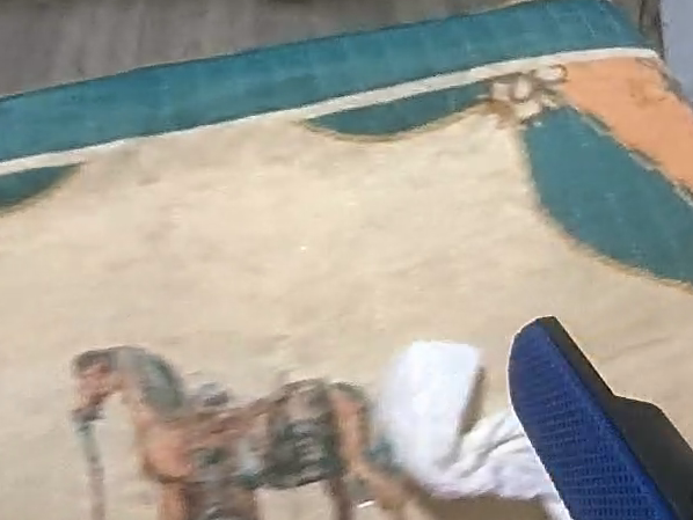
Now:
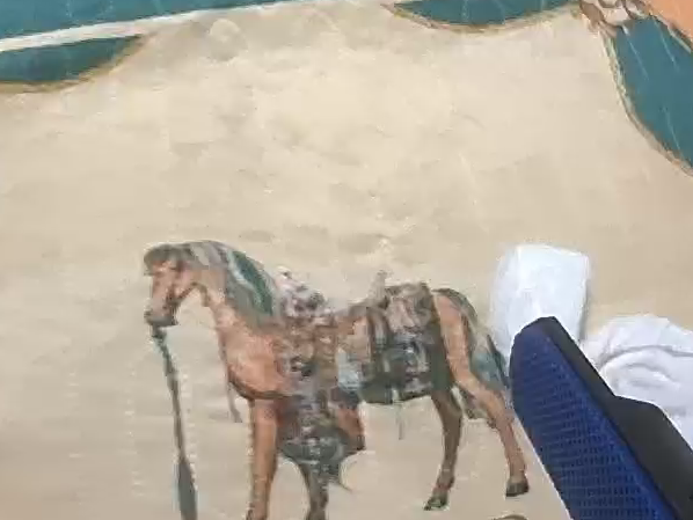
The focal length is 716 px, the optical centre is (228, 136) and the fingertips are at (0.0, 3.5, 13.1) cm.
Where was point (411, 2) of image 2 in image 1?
[322, 118]
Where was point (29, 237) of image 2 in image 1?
out of view
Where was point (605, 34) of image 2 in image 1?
[514, 129]
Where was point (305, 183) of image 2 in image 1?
[218, 292]
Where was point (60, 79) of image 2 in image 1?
[8, 204]
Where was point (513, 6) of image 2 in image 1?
[422, 112]
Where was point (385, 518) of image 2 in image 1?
out of view
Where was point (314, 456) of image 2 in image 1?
out of view
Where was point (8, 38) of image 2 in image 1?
out of view
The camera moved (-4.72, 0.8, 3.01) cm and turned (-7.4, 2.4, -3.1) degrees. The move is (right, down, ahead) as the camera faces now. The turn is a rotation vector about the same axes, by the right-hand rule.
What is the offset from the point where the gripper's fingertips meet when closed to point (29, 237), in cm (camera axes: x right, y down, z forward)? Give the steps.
Match in image 1: out of view, so can't triangulate
Depth by eye ≈ 25.3 cm
Right of the camera ≈ -7.3 cm
Down from the camera ≈ 3.7 cm
Offset = (right, down, depth) - fingertips = (-7.3, 3.7, 25.3) - (0.0, 3.5, 13.1) = (-7.3, 0.2, 12.2) cm
Would closing now pinch that exact spot? no
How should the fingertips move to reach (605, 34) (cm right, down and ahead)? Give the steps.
Match in image 1: (514, 129)
Lens distortion: too large to triangulate
Depth by eye ≈ 28.3 cm
Right of the camera ≈ 16.7 cm
Down from the camera ≈ -4.5 cm
Offset = (right, down, depth) - fingertips = (16.7, -4.5, 28.3) - (0.0, 3.5, 13.1) = (16.7, -8.0, 15.2) cm
Would closing now pinch that exact spot? no
